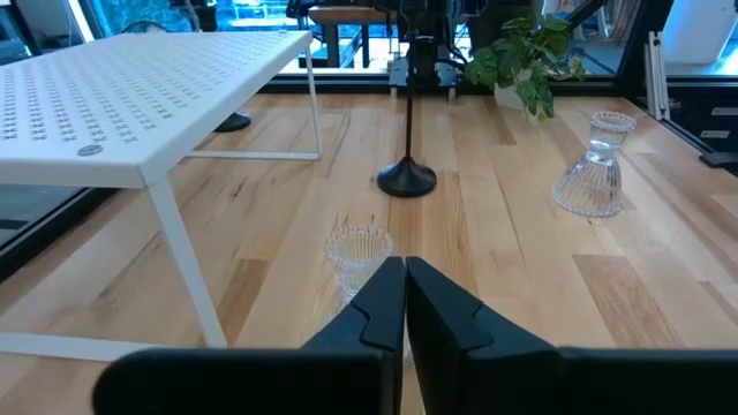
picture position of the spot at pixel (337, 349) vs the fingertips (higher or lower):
lower
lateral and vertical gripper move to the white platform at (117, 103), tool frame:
168 millimeters to the left; 40 millimeters up
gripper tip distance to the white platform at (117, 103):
223 millimeters
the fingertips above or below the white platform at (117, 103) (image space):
below
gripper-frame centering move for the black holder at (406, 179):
29 millimeters to the right; 58 millimeters down
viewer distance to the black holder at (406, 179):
433 millimeters
